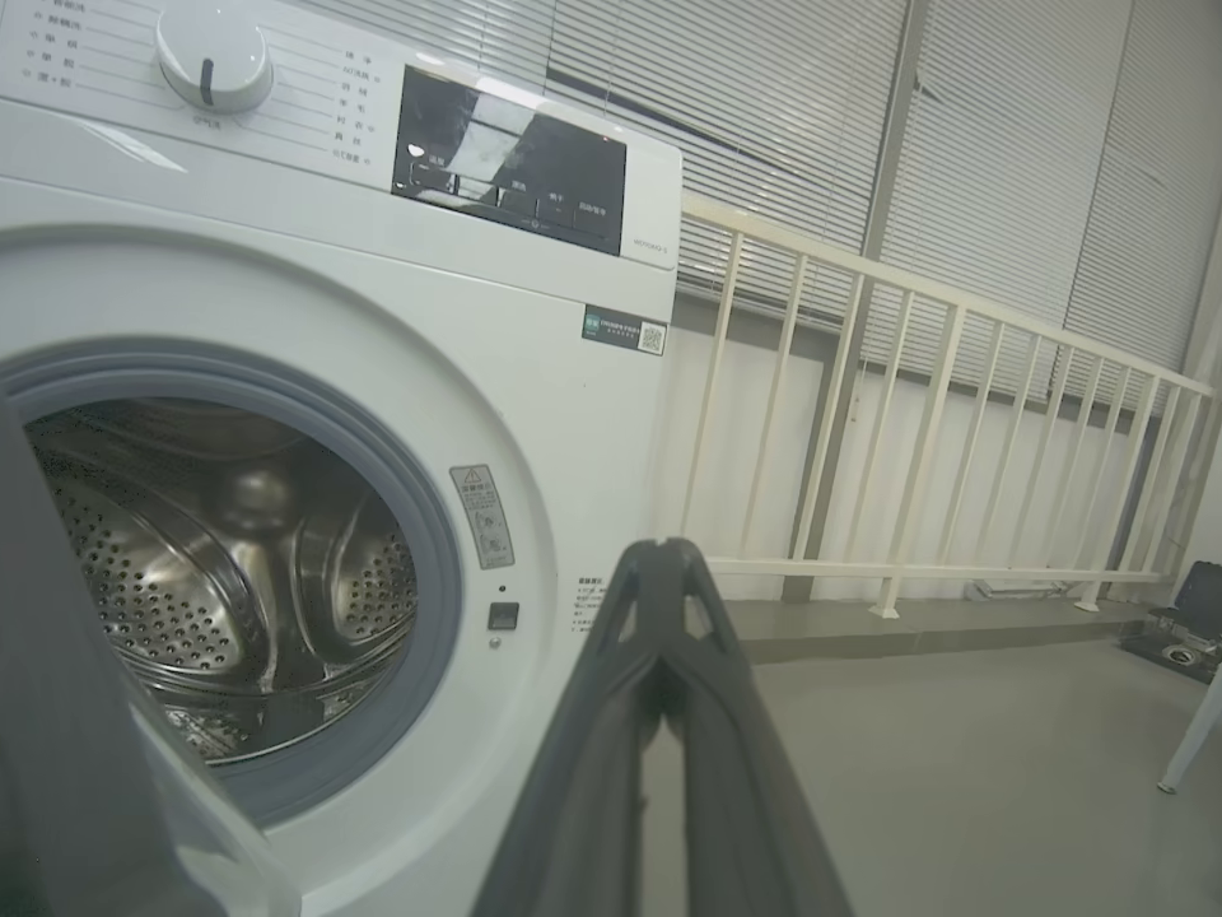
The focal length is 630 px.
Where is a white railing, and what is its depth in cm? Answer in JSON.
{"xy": [1031, 498], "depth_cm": 193.0}
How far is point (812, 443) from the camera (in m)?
1.60
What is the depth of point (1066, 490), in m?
2.00
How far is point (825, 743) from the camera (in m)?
1.18
